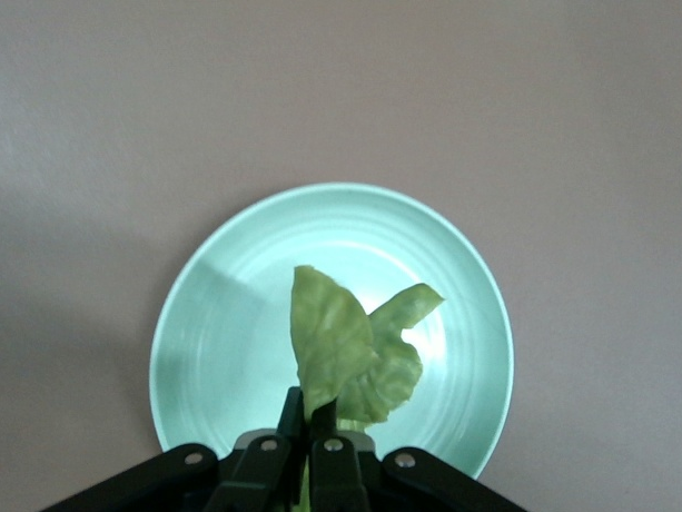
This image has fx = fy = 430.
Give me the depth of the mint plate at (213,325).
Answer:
~227 millimeters
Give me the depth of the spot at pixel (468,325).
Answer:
~259 millimeters
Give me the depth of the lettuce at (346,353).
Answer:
~146 millimeters
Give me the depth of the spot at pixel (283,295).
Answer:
~239 millimeters
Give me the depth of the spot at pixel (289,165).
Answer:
~251 millimeters
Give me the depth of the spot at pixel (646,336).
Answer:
~303 millimeters
